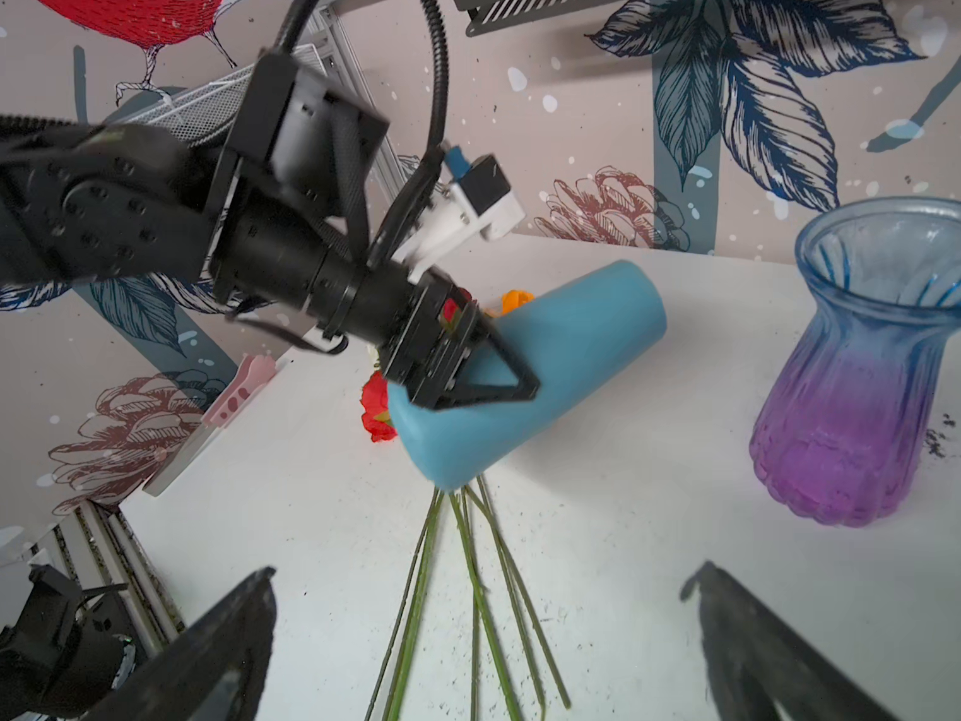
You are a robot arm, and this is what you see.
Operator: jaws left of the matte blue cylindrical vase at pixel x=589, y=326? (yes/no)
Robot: Yes
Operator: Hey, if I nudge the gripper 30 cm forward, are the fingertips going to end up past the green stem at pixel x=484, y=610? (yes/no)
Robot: Yes
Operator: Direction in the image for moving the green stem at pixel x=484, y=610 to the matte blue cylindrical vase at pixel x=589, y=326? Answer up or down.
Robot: Up
